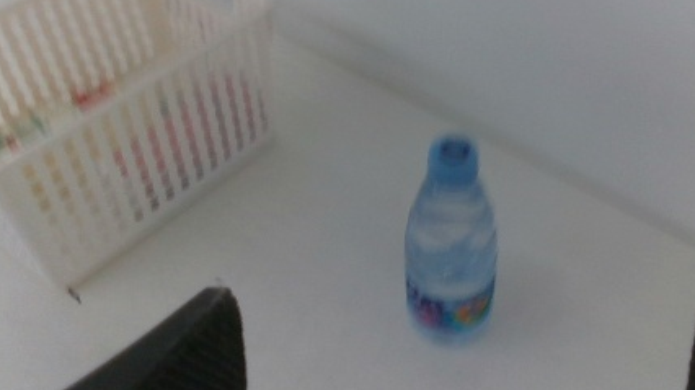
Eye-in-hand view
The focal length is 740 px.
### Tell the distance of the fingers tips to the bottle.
35.4 cm

